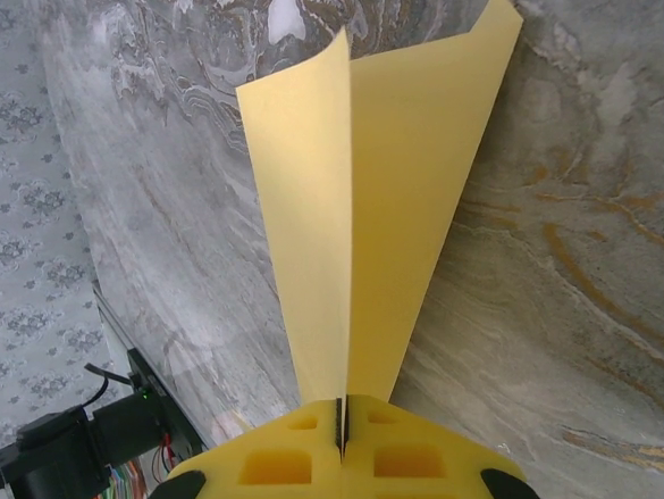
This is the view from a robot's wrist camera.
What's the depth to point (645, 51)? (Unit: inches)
2.8
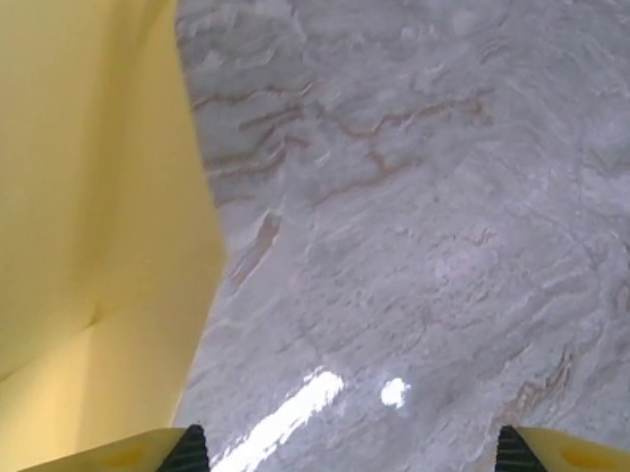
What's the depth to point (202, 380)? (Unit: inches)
7.0
